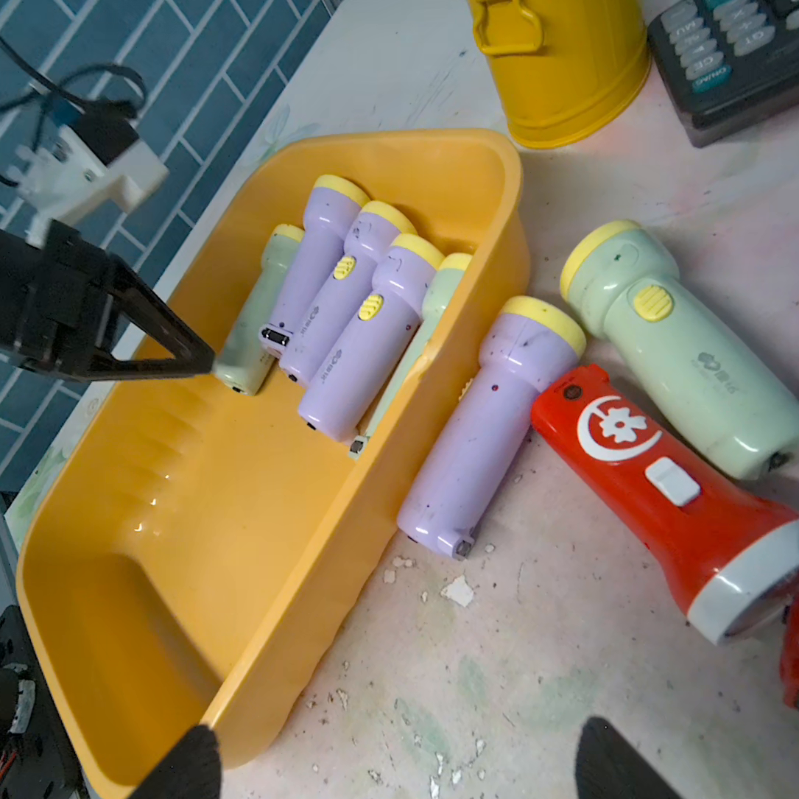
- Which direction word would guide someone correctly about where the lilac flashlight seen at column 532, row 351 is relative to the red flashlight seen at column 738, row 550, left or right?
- left
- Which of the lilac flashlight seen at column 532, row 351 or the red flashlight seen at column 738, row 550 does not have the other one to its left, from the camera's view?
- the lilac flashlight
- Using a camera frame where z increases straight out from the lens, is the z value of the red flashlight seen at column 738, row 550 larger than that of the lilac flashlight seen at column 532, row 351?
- no
